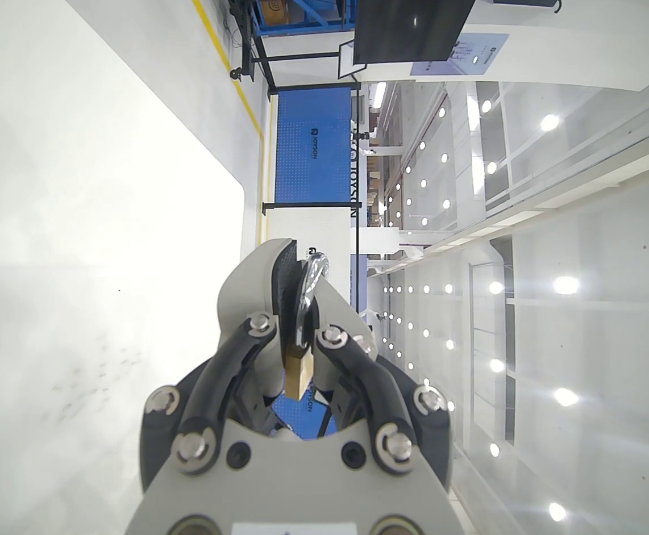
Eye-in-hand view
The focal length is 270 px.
What's the range from the camera to pixel 155,30? [cm] A rough figure will do. Write numbers in words.
One hundred twenty-three centimetres.
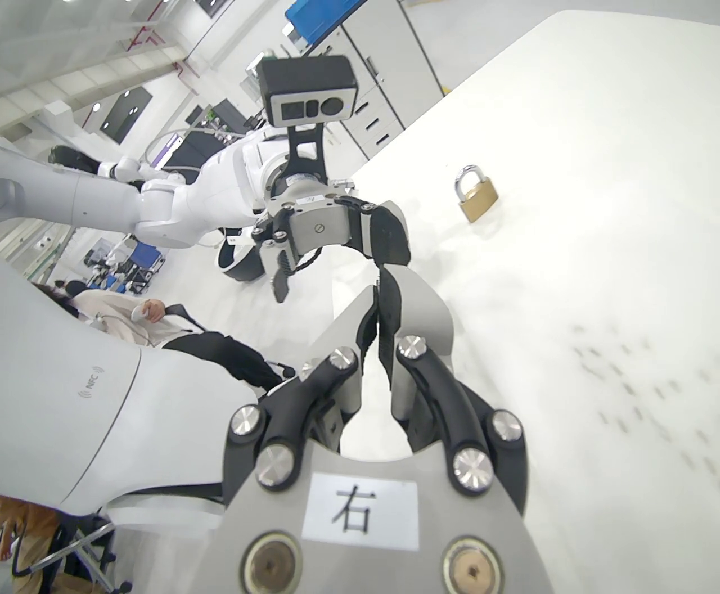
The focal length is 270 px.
What's the range from the camera to pixel 226,309? [cm] A rough figure will do. Write numbers in words.
Two hundred sixty-one centimetres.
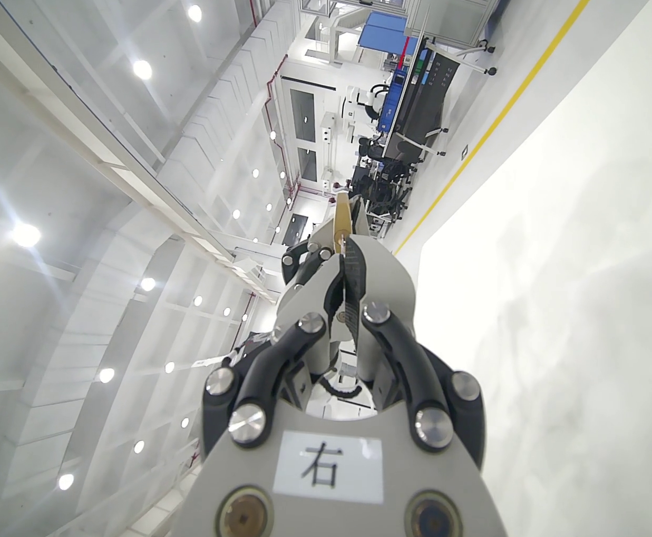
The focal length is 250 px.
What's the range from the camera to pixel 596,370? [cm] A rough figure will do. Write numbers in words.
Nineteen centimetres.
